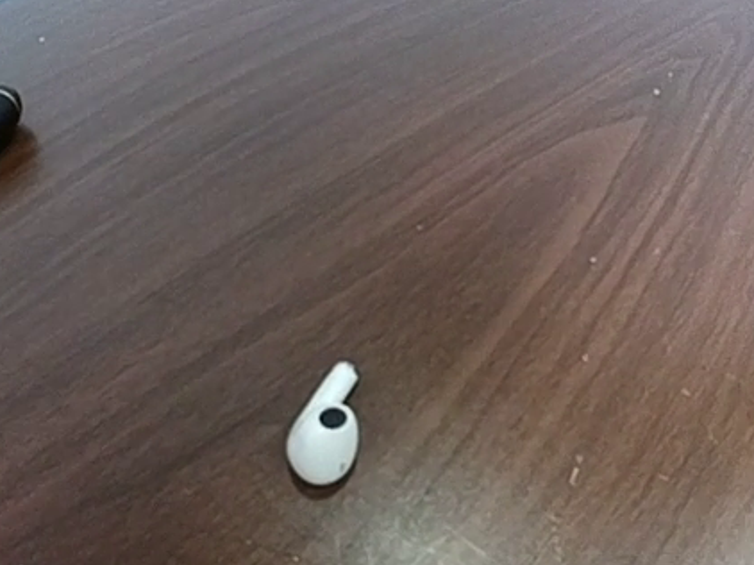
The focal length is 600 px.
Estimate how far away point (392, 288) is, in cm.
16.4
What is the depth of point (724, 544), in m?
0.116
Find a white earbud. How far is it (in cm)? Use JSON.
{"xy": [324, 431], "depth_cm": 12.0}
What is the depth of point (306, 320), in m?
0.157
